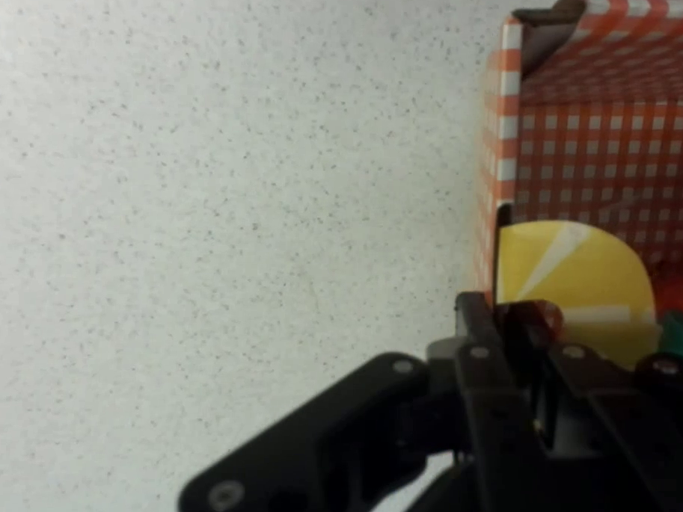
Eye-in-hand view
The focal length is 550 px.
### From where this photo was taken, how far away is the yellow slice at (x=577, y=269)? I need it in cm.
~14.7 centimetres

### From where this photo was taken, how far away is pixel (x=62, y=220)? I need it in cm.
~29.8 centimetres

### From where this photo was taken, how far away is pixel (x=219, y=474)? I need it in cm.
~9.1 centimetres

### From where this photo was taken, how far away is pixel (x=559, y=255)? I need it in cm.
~14.7 centimetres

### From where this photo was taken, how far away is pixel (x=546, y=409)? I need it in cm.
~12.5 centimetres

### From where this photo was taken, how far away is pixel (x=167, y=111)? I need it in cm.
~27.0 centimetres

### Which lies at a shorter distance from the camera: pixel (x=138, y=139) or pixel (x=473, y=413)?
pixel (x=473, y=413)

